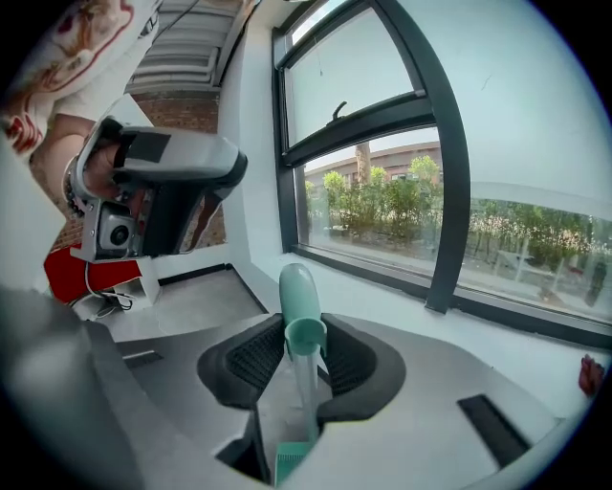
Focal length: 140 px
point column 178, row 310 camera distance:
94.1 centimetres
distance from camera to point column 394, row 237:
55.5 centimetres
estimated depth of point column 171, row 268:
138.0 centimetres
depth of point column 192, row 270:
154.3 centimetres
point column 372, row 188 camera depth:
58.1 centimetres
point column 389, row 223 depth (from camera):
55.8 centimetres
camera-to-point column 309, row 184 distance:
90.3 centimetres
